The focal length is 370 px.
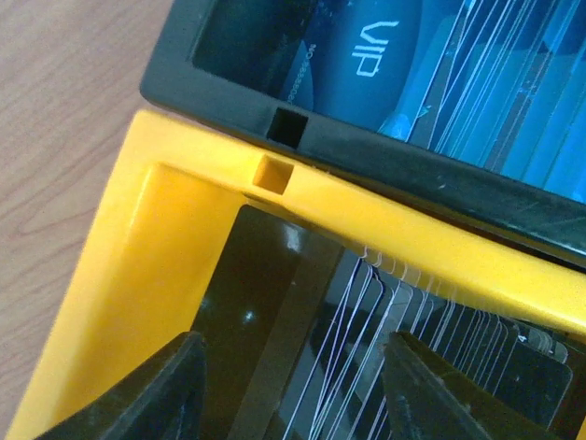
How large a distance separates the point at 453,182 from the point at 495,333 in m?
0.088

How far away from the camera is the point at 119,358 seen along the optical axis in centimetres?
10.6

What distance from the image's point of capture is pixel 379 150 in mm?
77

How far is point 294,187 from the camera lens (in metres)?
0.080

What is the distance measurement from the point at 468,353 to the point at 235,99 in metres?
0.122

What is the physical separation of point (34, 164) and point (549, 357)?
229mm

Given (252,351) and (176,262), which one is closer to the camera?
(176,262)

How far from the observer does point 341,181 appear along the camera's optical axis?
79 millimetres

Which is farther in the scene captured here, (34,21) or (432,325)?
(34,21)

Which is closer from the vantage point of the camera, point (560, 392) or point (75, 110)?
point (560, 392)

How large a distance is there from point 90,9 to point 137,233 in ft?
0.455

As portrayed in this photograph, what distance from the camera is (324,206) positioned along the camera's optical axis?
0.261 ft

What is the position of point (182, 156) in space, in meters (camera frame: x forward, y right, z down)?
(0.084, -0.026, -0.015)

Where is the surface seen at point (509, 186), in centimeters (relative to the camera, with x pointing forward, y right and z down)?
(7.2, 4.3, -0.7)

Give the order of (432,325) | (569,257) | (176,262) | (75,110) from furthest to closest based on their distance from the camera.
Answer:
(75,110) → (432,325) → (176,262) → (569,257)

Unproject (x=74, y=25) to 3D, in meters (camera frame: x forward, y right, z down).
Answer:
(0.168, -0.103, -0.091)

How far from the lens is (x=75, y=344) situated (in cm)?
8.8

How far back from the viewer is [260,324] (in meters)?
0.149

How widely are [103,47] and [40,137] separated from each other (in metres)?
0.051

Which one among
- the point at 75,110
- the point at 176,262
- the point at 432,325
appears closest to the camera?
the point at 176,262

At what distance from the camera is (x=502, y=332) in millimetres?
134

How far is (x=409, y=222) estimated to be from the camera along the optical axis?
7.7cm
